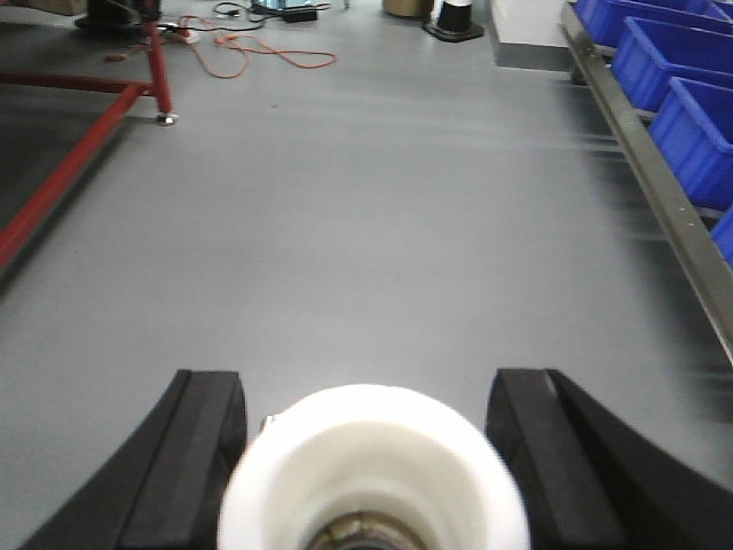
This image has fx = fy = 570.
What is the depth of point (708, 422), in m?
1.324
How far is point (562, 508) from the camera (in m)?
0.096
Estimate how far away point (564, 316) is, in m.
1.538
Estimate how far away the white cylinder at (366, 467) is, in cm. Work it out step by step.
True size ≈ 4.8 cm
Endpoints: (236, 467), (505, 467)
Size in the image = 505 - 236 = 269 px
Distance from the camera = focal length * true size / size in the image = 570 * 4.8 / 269 = 10.2 cm
